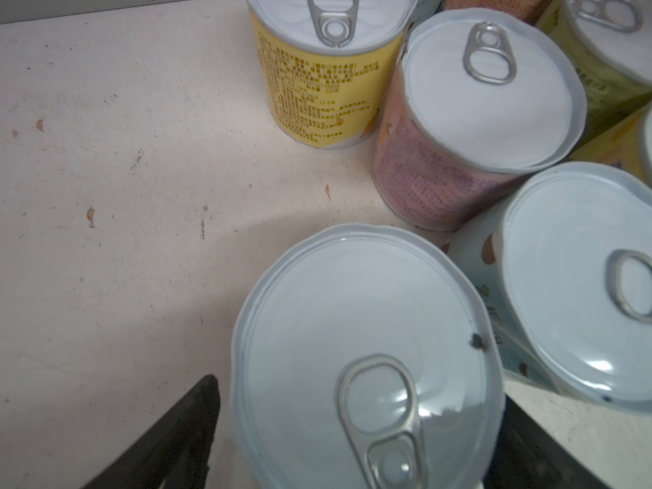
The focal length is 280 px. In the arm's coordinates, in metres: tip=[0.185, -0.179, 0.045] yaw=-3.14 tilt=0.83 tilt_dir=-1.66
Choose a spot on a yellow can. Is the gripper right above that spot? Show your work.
Yellow can: at (330, 30)
Where the gripper would land: (337, 395)
Error right in the image ~ -0.006 m
Error up in the image ~ 0.126 m
Image right, in the arm's axes = (cos(yaw), sin(yaw)) = (cos(-3.14), sin(-3.14)) = (-1.000, -0.002)
Image up, in the arm's axes = (-sin(yaw), cos(yaw)) = (0.002, -1.000)
Move = error right * image right + error up * image up = -0.006 * (-1.000, -0.002) + 0.126 * (0.002, -1.000) = (0.006, -0.126) m
Target = tip + move = (0.185, -0.179) + (0.006, -0.126) = (0.191, -0.305) m
Distance to move = sqrt(0.006**2 + (-0.126)**2) = 0.126 m
Lined up (within 0.02 m)? 0.126 >= 0.02, so no
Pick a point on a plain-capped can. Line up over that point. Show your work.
Plain-capped can: at (588, 263)
Where the gripper would land: (337, 395)
Error right in the image ~ 0.081 m
Error up in the image ~ 0.038 m
Image right, in the arm's axes = (cos(yaw), sin(yaw)) = (cos(-3.14), sin(-3.14)) = (-1.000, -0.002)
Image up, in the arm's axes = (-sin(yaw), cos(yaw)) = (0.002, -1.000)
Move = error right * image right + error up * image up = 0.081 * (-1.000, -0.002) + 0.038 * (0.002, -1.000) = (-0.081, -0.038) m
Target = tip + move = (0.185, -0.179) + (-0.081, -0.038) = (0.104, -0.217) m
Distance to move = sqrt((-0.081)**2 + (-0.038)**2) = 0.089 m
Lined up to begin with (within 0.02 m)? 0.089 >= 0.02, so no
